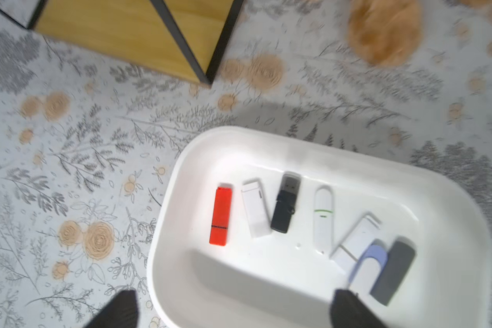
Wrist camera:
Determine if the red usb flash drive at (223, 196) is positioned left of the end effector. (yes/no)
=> yes
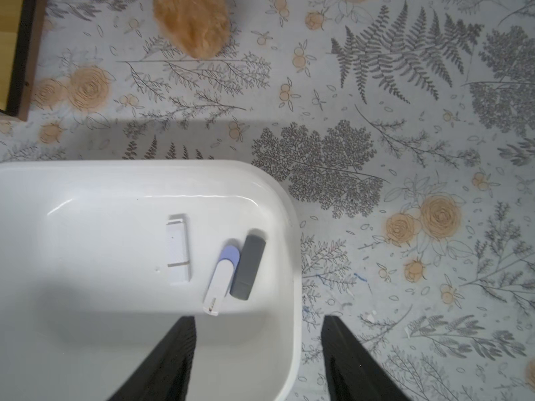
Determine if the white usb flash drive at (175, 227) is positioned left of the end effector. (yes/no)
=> yes
